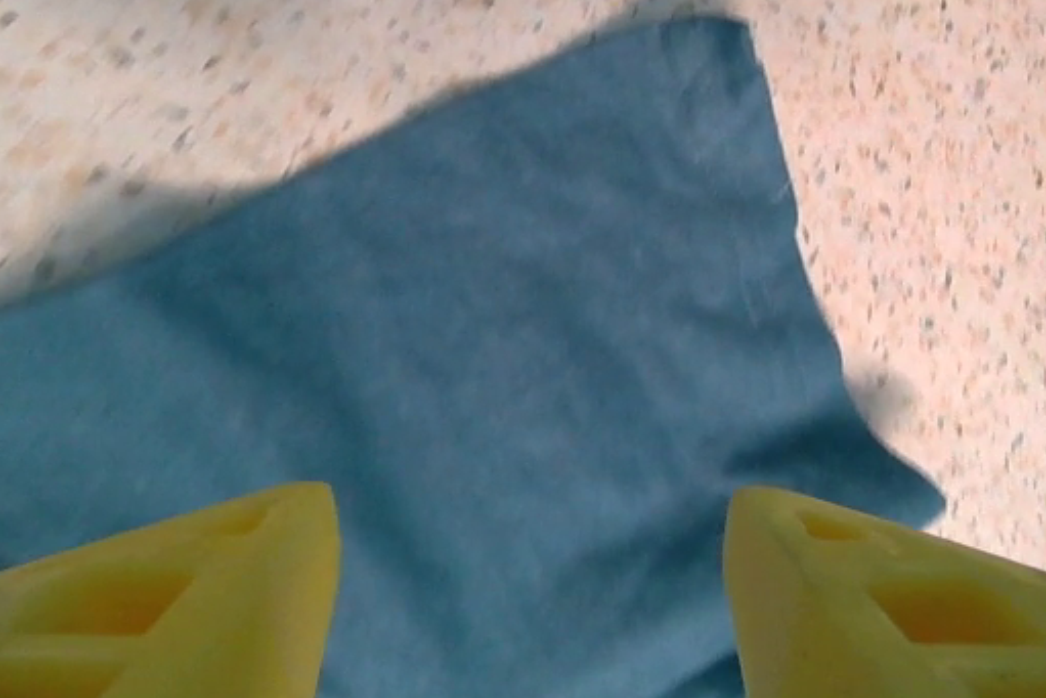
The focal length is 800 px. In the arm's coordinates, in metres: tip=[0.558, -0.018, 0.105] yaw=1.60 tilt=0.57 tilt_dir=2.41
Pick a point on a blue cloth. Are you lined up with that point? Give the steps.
Blue cloth: at (527, 322)
Spot straight below the gripper: (374, 369)
Gap right in the image ≈ 0.035 m
Gap up in the image ≈ 0.008 m
Image right, in the arm's axes = (cos(yaw), sin(yaw)) = (cos(1.60), sin(1.60)) = (-0.029, 1.000)
Image up, in the arm's axes = (-sin(yaw), cos(yaw)) = (-1.000, -0.029)
Move = gap right · image right + gap up · image up = 0.035 · (-0.029, 1.000) + 0.008 · (-1.000, -0.029) = (-0.009, 0.035) m
New position = tip + move = (0.558, -0.018) + (-0.009, 0.035) = (0.549, 0.017) m
Length of the move = √((-0.009)² + 0.035²) = 0.036 m
Lined up (within 0.02 m)? 0.036 ≥ 0.02, so no
